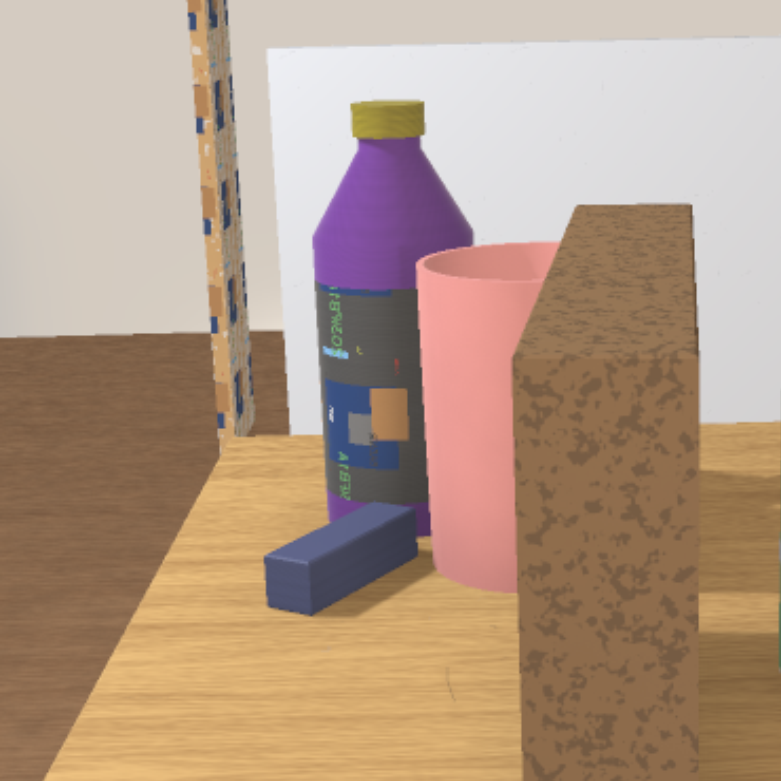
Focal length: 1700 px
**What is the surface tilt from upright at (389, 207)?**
31°.

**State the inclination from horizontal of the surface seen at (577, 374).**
90°.

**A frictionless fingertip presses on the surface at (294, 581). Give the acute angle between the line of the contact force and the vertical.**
90°.

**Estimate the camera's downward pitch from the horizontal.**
14°.

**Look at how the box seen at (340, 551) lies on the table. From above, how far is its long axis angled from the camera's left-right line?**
56°.

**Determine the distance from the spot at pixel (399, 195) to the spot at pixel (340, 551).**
15 cm.

